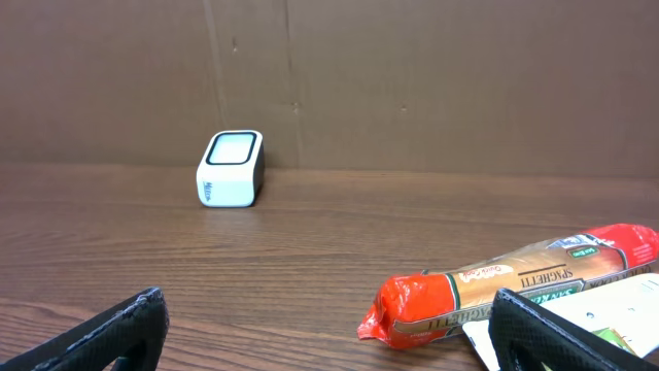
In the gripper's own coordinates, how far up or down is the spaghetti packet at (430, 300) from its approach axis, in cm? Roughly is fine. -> 12 down
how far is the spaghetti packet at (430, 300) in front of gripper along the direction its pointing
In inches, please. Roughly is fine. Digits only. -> 5
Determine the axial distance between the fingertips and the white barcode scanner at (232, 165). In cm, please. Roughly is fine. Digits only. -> 41
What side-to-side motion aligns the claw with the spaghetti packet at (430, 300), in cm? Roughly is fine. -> 8 right
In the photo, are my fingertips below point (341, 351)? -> no
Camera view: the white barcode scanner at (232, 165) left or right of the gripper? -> left
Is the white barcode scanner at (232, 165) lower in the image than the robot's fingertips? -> no
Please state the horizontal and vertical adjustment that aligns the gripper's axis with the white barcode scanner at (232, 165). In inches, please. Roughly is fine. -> 6 left, then 5 down
